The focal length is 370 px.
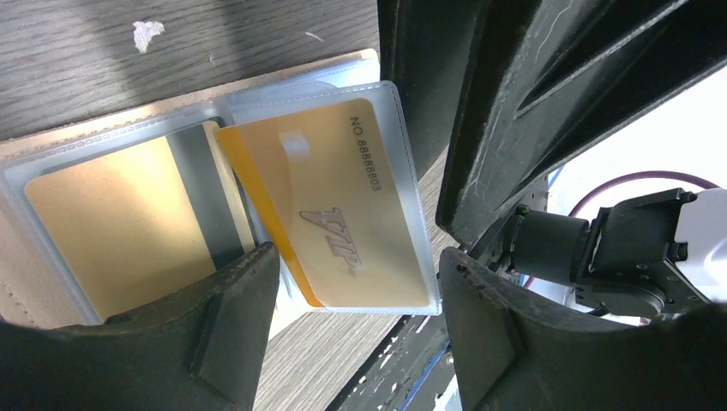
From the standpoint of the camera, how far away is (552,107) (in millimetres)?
87

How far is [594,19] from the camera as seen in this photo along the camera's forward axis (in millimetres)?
78

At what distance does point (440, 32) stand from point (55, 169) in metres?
0.107

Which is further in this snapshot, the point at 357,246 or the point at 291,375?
the point at 291,375

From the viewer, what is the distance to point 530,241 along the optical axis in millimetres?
329

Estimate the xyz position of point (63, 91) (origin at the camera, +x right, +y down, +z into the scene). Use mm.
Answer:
(-77, -30, 94)

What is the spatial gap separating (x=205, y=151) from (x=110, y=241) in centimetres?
3.9

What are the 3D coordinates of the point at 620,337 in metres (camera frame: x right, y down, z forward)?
(0.031, 0.016, 0.044)

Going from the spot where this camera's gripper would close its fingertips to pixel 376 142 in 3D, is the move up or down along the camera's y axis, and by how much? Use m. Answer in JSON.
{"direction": "up", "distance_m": 0.036}

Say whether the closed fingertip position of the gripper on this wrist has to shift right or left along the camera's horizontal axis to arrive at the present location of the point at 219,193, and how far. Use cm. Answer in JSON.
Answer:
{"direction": "left", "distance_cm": 4.7}

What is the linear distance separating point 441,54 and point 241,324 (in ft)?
0.307

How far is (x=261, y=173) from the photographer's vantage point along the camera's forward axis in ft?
0.400

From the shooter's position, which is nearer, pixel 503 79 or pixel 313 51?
pixel 503 79

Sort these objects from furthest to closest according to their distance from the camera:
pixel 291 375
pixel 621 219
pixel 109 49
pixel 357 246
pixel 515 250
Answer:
pixel 515 250, pixel 621 219, pixel 291 375, pixel 357 246, pixel 109 49

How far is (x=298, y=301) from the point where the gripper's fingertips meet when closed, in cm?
4.1

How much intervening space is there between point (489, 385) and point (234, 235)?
0.095 m

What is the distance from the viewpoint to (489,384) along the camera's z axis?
88mm

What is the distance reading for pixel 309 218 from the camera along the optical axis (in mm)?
127

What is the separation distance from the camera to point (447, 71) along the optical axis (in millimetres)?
107

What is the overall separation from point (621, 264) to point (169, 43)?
0.995 ft

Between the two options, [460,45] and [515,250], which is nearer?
[460,45]

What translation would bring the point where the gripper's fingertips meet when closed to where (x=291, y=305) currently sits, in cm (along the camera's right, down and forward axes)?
(-3.0, 2.6, 1.7)

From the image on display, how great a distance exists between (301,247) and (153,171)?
0.055m

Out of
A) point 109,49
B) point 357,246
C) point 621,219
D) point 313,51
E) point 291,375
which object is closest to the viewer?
point 109,49

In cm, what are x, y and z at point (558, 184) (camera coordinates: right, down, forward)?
(25.6, -3.1, 48.2)

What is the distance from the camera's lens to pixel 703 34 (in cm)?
8.5

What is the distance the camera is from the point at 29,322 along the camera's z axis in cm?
9.7
